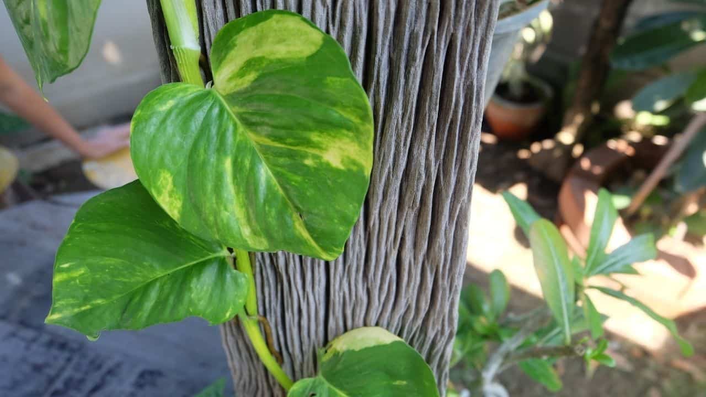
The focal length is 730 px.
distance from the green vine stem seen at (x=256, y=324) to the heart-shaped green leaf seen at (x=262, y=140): 11.8 centimetres.
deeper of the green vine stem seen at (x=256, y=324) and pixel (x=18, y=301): Pixel (x=18, y=301).
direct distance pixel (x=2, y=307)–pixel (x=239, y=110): 35.3 centimetres.
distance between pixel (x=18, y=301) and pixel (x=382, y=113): 37.3 centimetres.
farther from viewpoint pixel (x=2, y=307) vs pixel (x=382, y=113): Pixel (x=2, y=307).
